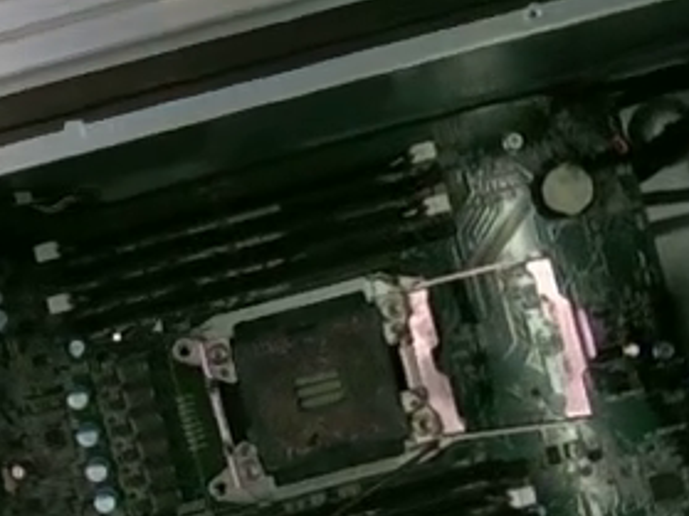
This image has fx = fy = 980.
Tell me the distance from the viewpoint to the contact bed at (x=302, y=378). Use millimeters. Its depth is about 384 millimetres.
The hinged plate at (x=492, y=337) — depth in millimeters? 399 millimetres from the camera.
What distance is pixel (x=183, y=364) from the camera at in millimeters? I'd estimate 379 millimetres.
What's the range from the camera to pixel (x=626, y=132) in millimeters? The depth is 434 millimetres.
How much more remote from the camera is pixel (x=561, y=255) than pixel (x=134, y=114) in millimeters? Close to 172 millimetres.
